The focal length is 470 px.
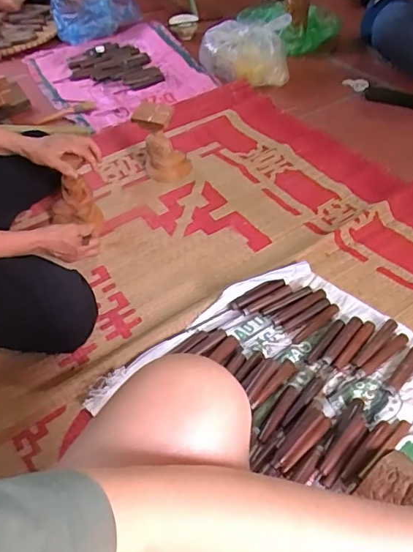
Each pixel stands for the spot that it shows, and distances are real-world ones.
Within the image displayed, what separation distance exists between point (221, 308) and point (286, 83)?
3.083ft

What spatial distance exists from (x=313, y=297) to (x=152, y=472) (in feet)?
2.063

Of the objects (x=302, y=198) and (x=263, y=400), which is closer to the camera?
(x=263, y=400)

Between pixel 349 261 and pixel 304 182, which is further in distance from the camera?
pixel 304 182

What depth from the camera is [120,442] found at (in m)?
0.331

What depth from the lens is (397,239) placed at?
3.187 ft

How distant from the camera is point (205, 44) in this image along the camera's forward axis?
4.917 feet

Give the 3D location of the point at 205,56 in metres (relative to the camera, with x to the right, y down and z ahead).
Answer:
(-0.004, -0.691, 1.497)

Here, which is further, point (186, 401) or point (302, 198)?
point (302, 198)

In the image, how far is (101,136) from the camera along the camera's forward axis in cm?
133.4

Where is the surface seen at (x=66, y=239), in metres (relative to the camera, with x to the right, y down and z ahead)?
(-0.265, -0.068, 0.885)

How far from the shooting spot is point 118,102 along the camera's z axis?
4.810ft

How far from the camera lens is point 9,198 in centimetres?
108.0

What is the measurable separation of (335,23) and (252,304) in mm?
1263

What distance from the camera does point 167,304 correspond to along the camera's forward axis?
2.947 ft

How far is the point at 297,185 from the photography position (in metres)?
1.123

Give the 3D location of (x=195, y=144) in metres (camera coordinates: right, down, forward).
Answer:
(-0.028, -0.343, 1.237)

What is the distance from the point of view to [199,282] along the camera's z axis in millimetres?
928

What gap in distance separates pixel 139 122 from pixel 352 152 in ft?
1.774

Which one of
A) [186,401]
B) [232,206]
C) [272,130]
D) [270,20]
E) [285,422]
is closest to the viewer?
[186,401]

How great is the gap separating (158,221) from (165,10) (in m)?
1.443

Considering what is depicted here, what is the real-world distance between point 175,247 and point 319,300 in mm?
328

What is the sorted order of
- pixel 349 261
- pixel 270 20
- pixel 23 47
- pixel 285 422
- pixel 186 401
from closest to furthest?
pixel 186 401 → pixel 285 422 → pixel 349 261 → pixel 270 20 → pixel 23 47
